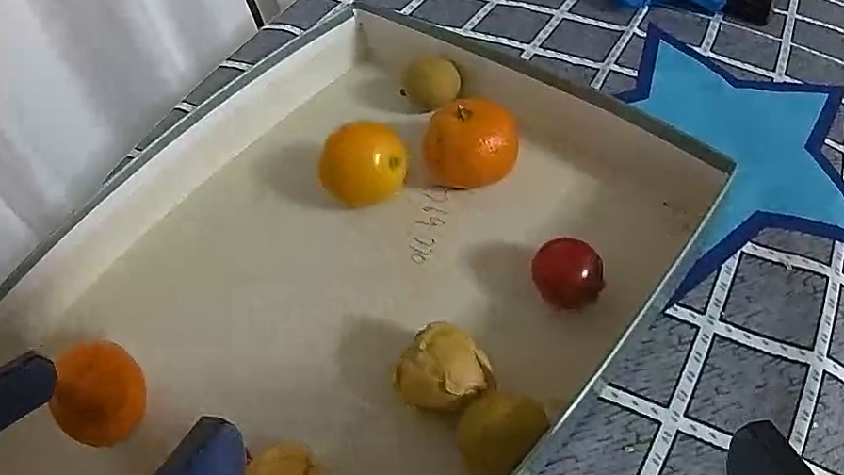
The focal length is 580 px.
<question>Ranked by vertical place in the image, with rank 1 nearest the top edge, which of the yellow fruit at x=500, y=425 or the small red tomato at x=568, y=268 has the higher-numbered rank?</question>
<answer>the yellow fruit</answer>
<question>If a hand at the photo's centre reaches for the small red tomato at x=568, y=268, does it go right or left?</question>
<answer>right</answer>
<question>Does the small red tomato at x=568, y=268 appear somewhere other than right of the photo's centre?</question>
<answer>no</answer>
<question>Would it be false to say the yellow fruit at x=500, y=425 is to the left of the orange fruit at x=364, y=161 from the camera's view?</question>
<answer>yes</answer>
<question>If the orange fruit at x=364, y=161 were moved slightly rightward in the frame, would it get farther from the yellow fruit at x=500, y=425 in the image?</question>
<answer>no</answer>
